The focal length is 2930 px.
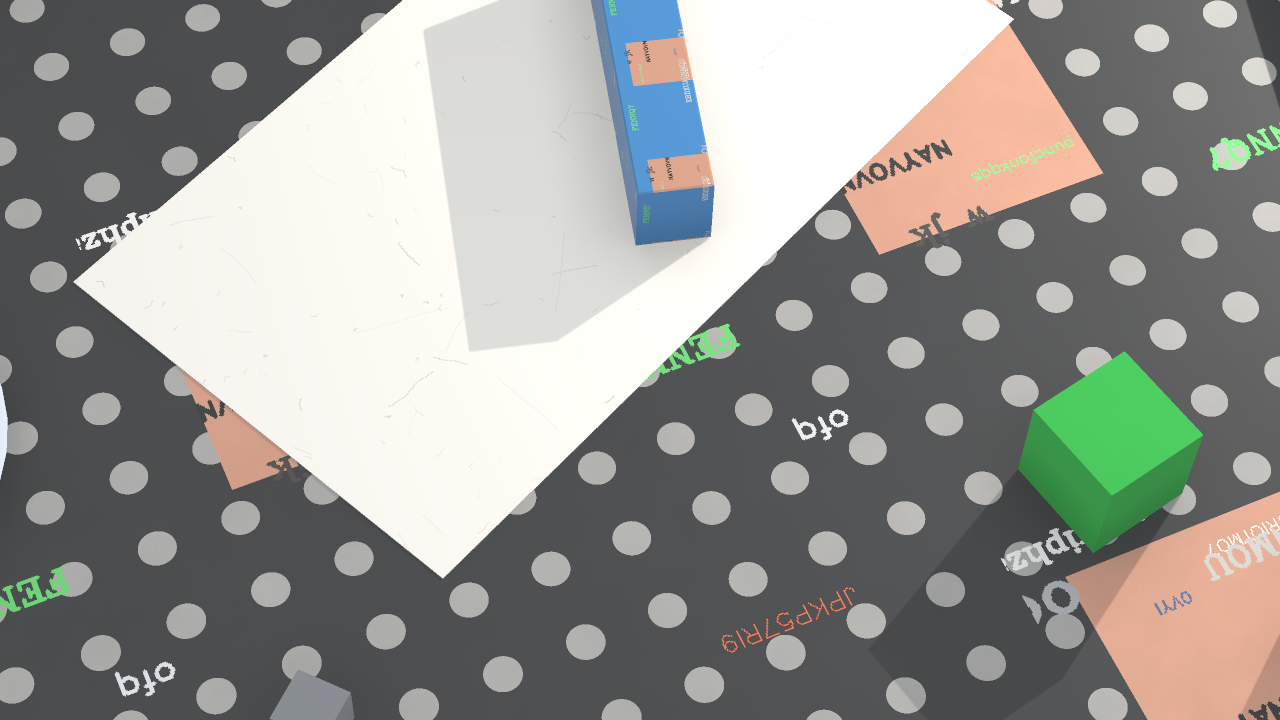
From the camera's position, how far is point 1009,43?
1.538m

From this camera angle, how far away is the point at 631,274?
145.6 cm

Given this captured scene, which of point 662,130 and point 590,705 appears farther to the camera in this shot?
point 662,130

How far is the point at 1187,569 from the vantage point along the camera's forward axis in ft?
4.516

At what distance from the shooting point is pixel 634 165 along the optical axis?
1.435 metres

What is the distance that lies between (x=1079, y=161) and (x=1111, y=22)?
0.093 metres

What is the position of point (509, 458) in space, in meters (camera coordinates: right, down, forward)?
(-0.062, 0.047, 1.400)

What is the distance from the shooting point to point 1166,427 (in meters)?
1.352

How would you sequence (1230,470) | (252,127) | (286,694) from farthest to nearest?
(252,127), (1230,470), (286,694)

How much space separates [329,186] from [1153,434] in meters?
0.432

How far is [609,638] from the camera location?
1352 millimetres

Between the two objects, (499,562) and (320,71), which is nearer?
(499,562)

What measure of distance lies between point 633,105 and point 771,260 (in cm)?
10.3

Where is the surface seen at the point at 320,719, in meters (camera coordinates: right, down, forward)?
(-0.141, 0.159, 1.298)

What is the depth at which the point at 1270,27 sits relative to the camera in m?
1.547

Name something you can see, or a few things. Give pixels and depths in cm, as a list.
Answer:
- cube (1109,451): 134.5 cm

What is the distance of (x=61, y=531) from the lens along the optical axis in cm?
137.5

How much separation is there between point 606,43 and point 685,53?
0.044 metres
